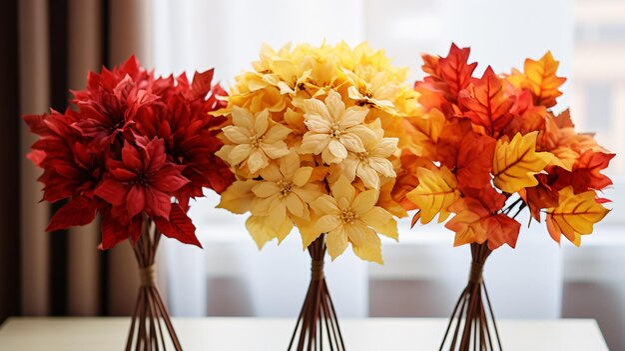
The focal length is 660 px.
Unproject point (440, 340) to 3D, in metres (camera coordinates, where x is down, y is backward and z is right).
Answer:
(0.29, -1.17, 0.23)

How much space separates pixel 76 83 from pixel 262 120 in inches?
25.6

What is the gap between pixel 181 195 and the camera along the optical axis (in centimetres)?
78

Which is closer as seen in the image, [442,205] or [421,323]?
[442,205]

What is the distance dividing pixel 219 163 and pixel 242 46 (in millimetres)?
550

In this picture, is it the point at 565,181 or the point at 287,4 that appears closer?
the point at 565,181

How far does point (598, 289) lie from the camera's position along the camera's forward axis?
4.49 feet

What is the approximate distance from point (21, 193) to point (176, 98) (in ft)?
2.09

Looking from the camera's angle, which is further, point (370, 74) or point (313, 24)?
point (313, 24)

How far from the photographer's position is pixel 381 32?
1.34m

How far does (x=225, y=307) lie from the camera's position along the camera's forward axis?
1409 mm

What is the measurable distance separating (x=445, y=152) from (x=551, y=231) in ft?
0.50

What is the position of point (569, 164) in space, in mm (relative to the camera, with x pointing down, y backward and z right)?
(-12, -740, 286)

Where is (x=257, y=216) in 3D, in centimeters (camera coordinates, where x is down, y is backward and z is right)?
(5, -79, -7)

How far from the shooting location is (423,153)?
2.60ft

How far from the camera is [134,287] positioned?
1.31 m

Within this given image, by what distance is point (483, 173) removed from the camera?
0.73 m

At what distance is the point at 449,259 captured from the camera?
1.34 metres

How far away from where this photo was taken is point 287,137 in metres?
0.77

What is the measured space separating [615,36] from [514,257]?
50 cm

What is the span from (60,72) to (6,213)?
30 centimetres
